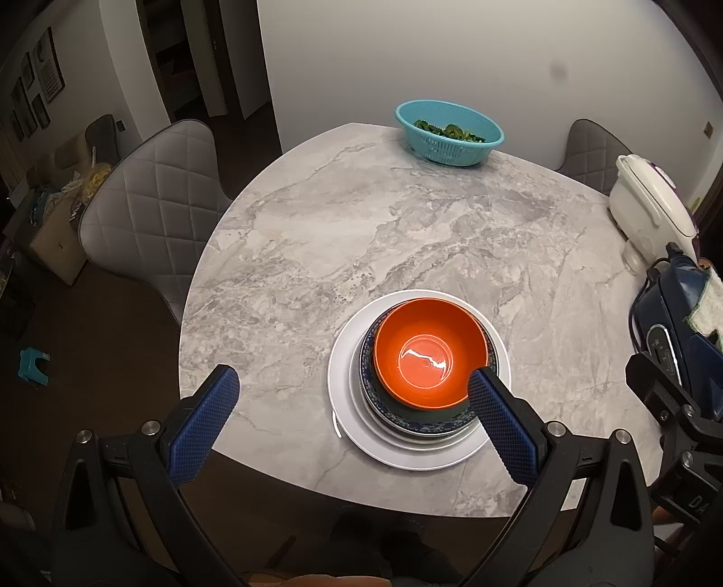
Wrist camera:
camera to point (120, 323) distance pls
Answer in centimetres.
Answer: Estimated at 136.0 cm.
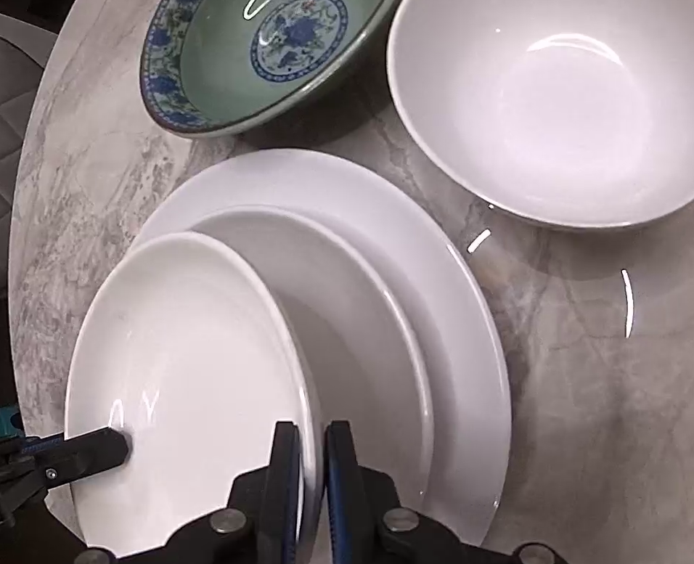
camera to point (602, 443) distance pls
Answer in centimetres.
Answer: Estimated at 13.1 cm.
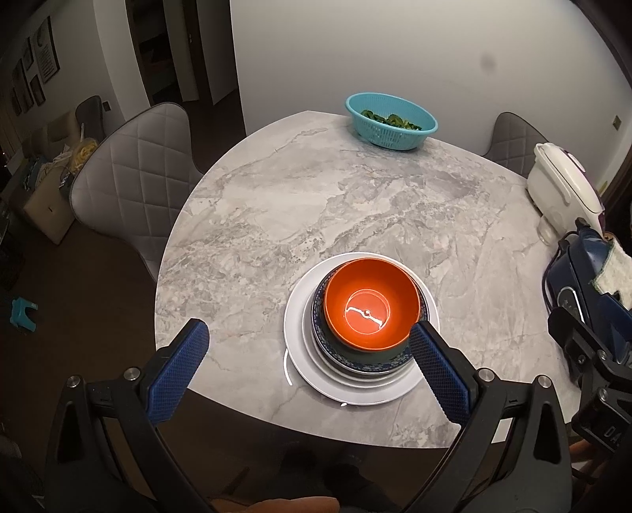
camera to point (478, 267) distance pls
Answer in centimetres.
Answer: Estimated at 40.0 cm.
